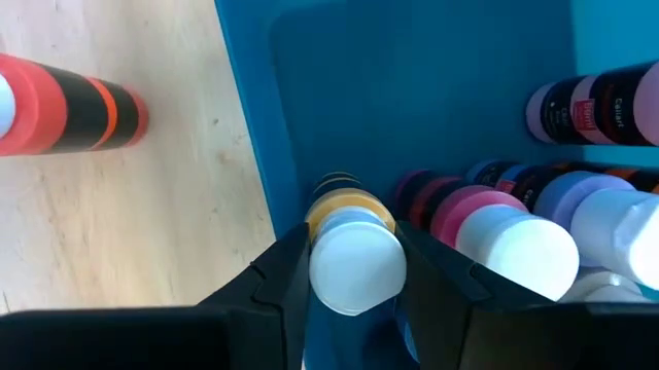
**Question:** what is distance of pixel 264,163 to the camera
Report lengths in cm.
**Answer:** 12.2 cm

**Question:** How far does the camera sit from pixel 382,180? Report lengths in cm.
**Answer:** 18.9 cm

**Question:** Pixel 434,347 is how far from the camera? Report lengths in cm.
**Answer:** 7.8 cm

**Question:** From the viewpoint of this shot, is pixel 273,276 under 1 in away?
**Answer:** no

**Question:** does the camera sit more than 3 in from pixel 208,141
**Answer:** yes

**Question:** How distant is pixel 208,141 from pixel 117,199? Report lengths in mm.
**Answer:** 60 mm

